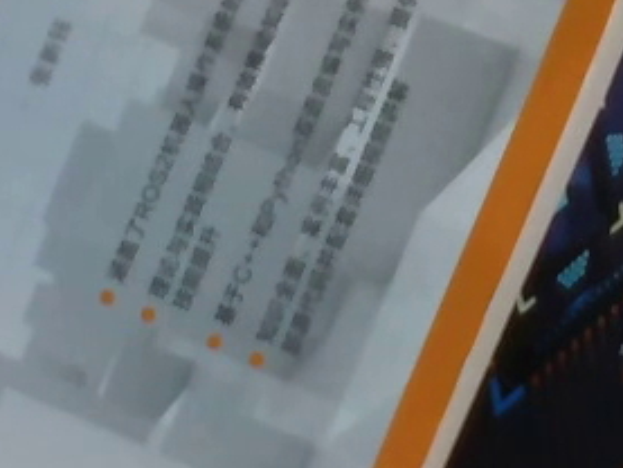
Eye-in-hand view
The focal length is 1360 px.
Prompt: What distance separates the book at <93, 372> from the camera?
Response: 24.7 centimetres

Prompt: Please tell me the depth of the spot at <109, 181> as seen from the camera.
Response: 25.4 centimetres

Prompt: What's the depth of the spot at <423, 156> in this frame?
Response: 24.3 centimetres

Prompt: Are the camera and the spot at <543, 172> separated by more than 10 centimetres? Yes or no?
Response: yes

